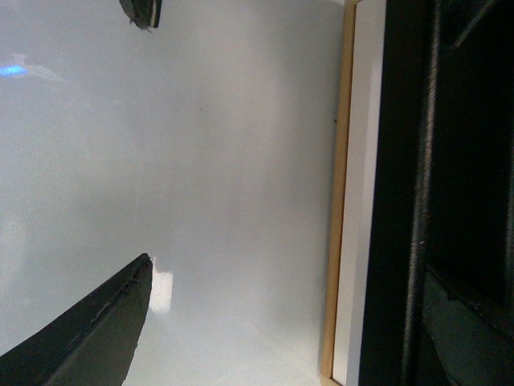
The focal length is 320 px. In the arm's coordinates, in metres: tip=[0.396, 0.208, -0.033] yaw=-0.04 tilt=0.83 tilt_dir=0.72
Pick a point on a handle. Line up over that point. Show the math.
Handle: at (421, 201)
Going straight down, the gripper lands at: (141, 231)
Gap right in the image ≈ 0.019 m
Gap up in the image ≈ 0.022 m
Image right, in the arm's axes = (cos(yaw), sin(yaw)) = (cos(-0.04), sin(-0.04)) = (0.999, -0.040)
Image up, in the arm's axes = (-sin(yaw), cos(yaw)) = (0.040, 0.999)
Move = gap right × image right + gap up × image up = 0.019 × (0.999, -0.040) + 0.022 × (0.040, 0.999) = (0.020, 0.021) m
Target = tip + move = (0.396, 0.208) + (0.020, 0.021) = (0.416, 0.229) m
Length of the move = √(0.020² + 0.021²) = 0.029 m
Lined up before moving (within 0.02 m)? 0.029 ≥ 0.02, so no
